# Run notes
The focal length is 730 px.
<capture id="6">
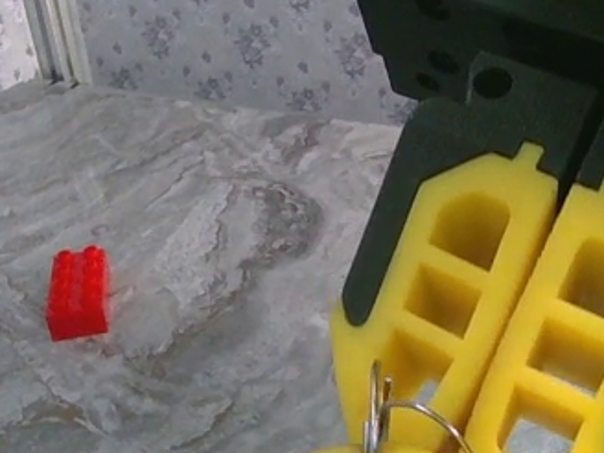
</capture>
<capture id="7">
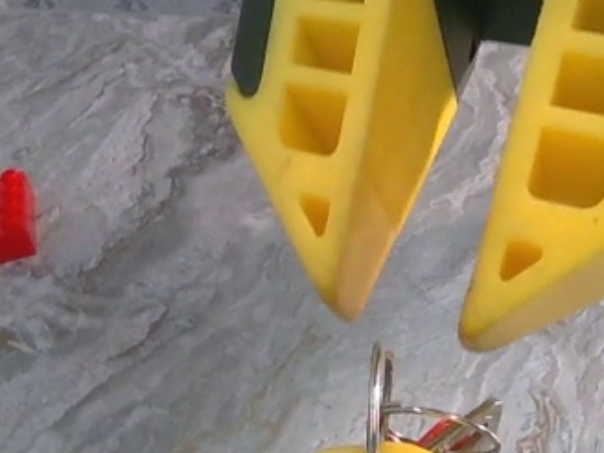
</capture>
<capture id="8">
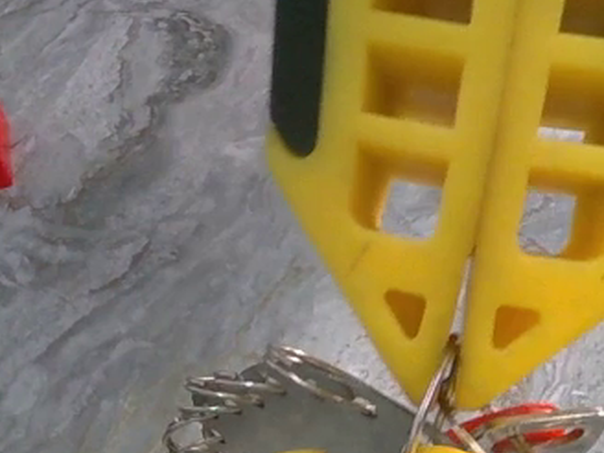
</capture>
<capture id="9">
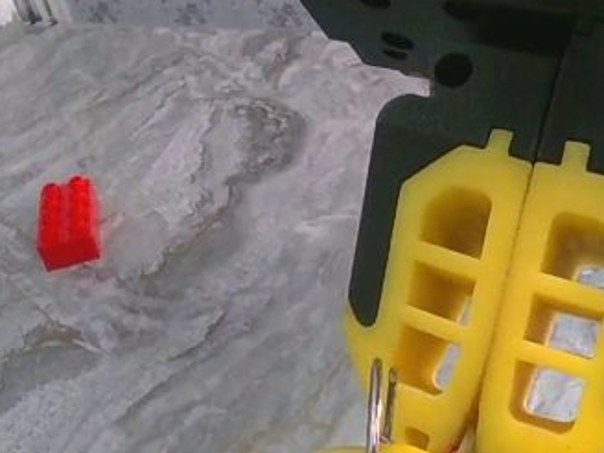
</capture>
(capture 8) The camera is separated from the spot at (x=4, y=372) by 32.3 cm.
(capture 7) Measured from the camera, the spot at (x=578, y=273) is 9.6 cm away.
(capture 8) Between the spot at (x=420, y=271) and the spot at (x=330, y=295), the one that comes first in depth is the spot at (x=420, y=271).
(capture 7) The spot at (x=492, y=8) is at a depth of 15.2 cm.
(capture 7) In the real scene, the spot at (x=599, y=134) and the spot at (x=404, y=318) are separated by 26.4 cm, point to point.
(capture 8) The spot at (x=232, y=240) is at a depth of 36.6 cm.
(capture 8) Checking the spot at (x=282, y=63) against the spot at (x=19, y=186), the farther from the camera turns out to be the spot at (x=19, y=186).
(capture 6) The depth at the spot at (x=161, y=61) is 83.4 cm.
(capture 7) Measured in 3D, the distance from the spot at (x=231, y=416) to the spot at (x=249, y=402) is 1.0 cm.
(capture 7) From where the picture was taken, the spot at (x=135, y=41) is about 63.9 cm away.
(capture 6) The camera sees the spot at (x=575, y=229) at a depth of 10.2 cm.
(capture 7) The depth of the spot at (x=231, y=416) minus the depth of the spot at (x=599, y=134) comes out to 22.6 cm.
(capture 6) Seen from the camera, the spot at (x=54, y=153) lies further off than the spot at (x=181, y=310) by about 19.6 cm.
